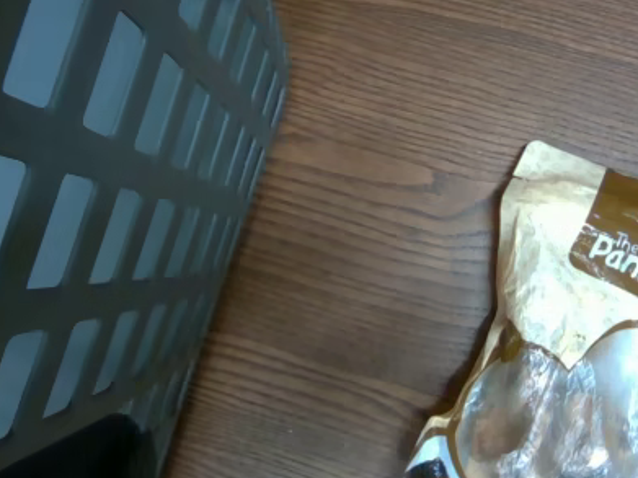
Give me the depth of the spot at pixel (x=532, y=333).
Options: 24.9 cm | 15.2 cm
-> 24.9 cm
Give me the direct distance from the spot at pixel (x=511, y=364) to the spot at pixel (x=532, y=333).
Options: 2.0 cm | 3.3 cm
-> 2.0 cm
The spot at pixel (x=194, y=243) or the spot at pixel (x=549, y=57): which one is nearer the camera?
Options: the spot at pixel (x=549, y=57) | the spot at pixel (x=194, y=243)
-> the spot at pixel (x=194, y=243)
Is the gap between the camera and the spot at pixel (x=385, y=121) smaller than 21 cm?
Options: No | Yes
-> No
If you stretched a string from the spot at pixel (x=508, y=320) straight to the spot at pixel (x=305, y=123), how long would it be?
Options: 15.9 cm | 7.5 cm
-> 15.9 cm
